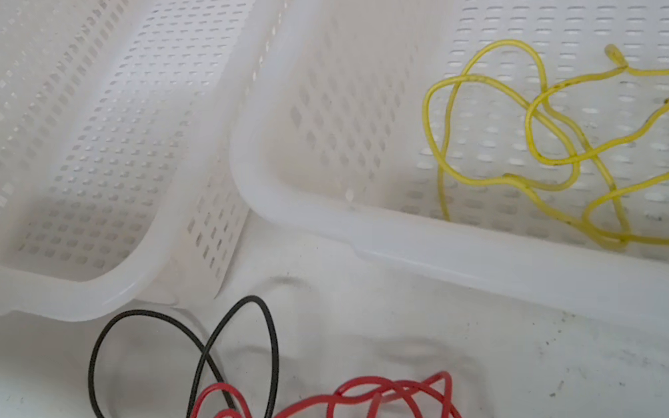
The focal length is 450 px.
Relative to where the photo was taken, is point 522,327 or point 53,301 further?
point 522,327

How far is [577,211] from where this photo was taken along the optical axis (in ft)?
0.767

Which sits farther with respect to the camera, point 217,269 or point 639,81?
point 639,81

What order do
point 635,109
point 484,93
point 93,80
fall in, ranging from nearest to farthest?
point 635,109 → point 484,93 → point 93,80

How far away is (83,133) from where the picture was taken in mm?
355

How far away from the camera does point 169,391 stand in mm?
237

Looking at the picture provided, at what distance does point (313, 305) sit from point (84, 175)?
21.4 centimetres

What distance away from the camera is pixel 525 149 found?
260 millimetres

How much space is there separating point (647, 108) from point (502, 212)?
9.2cm

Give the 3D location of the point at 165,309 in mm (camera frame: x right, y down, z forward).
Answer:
(-104, 58, 263)

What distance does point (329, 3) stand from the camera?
0.207 meters

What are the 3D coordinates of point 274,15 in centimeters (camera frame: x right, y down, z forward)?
(-2.8, -8.2, 20.7)

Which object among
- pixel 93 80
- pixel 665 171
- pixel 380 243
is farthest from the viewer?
pixel 93 80

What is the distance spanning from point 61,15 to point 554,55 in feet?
1.210

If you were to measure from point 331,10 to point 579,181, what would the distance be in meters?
0.148

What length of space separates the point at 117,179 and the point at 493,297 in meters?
0.263

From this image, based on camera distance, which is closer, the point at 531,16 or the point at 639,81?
the point at 639,81

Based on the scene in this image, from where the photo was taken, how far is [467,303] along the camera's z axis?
0.229 m

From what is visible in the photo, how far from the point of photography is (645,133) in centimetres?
24.7

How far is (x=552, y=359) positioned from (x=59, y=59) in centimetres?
39.9

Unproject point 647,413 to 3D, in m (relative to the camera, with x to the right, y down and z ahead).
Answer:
(0.126, 0.079, 0.192)

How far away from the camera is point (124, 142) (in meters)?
0.340

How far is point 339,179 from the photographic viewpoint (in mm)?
221
